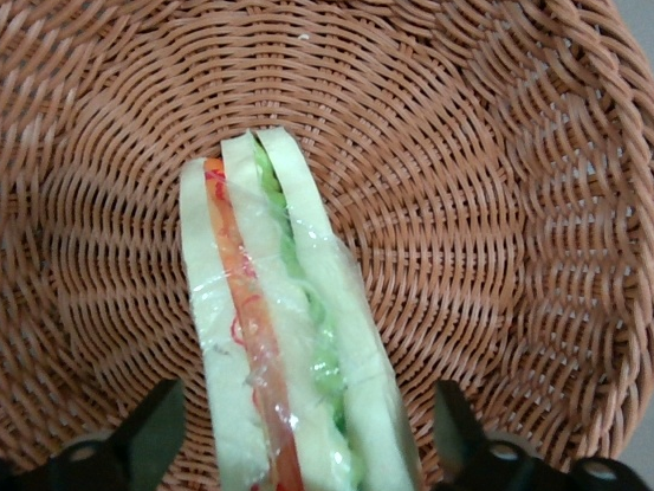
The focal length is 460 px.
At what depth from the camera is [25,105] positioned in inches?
7.59

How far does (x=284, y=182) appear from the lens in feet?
0.547

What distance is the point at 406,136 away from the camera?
0.622 ft

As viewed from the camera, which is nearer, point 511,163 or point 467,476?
point 467,476

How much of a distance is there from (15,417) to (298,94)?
0.593 ft

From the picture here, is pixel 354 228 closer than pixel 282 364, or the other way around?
pixel 282 364

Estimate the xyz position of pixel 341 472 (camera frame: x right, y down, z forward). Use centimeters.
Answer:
(0.4, 5.8, 11.7)

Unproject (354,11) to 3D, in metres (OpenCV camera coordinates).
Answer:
(0.011, -0.095, 0.185)

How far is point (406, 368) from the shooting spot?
0.651ft

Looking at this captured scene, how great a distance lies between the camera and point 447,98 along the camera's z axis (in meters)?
0.187

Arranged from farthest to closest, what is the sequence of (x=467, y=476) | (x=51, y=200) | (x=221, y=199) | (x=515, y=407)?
(x=51, y=200) → (x=515, y=407) → (x=221, y=199) → (x=467, y=476)

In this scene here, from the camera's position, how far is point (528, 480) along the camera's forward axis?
9.7 centimetres

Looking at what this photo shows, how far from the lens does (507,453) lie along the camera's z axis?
0.103 meters

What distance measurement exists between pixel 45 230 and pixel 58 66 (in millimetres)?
72

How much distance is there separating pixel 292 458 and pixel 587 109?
0.477ft

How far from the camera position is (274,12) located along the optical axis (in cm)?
18.9

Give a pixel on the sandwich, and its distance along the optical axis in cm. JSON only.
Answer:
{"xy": [283, 356], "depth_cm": 12.9}
